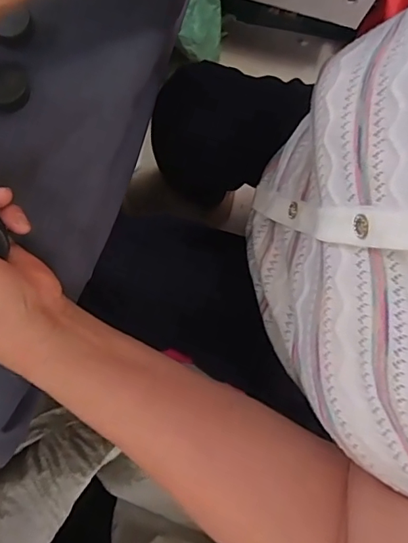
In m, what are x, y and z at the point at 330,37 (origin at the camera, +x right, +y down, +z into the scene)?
(0.247, -0.474, 0.922)

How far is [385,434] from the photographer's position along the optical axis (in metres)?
0.268

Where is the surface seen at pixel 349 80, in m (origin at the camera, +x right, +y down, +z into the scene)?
(0.079, -0.109, 0.266)

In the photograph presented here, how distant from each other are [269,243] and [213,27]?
576 mm

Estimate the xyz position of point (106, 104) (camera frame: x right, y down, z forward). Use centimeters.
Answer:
(-7.5, -12.9, 33.5)

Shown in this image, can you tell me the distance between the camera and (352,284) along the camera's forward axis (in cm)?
27.1

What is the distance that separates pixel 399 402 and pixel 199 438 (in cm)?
10.4

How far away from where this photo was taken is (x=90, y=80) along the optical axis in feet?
1.097

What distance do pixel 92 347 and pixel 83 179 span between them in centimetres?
12.0

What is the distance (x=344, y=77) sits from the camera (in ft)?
0.882

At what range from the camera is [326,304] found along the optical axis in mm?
288

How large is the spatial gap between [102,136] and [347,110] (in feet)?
0.551

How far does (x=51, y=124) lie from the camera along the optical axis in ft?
1.068

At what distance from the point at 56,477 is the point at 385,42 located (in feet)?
1.388

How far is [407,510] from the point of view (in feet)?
0.933

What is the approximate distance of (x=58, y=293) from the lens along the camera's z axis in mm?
287

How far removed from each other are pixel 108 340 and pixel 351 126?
18.5cm

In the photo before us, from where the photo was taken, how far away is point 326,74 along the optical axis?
288 millimetres
